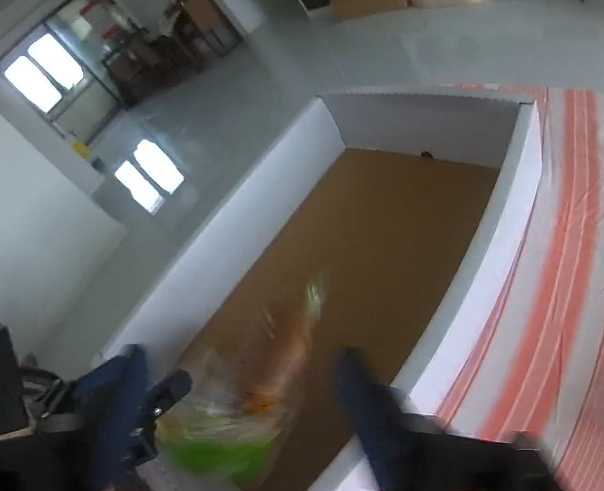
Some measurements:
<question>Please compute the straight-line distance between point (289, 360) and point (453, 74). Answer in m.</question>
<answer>1.58 m.</answer>
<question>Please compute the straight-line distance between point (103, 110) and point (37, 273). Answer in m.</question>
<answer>3.54 m.</answer>
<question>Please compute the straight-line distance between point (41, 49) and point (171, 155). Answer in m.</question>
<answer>3.20 m.</answer>
